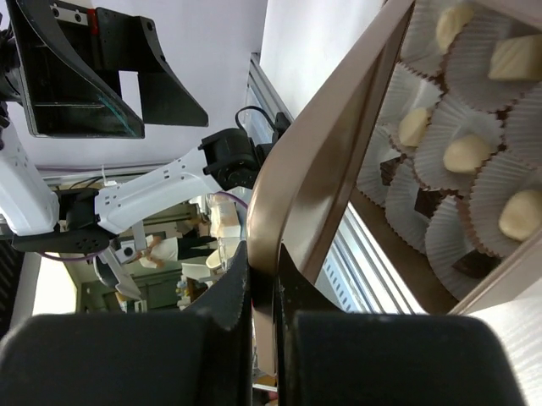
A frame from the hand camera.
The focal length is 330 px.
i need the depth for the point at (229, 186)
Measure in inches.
20.0 inches.
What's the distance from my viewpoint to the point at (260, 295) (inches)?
4.5 inches.
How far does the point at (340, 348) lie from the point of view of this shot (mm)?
32 millimeters.
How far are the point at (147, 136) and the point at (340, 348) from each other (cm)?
85.4 centimeters.
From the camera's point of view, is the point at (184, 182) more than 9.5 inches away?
Yes.
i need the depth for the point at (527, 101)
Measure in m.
0.186 meters.
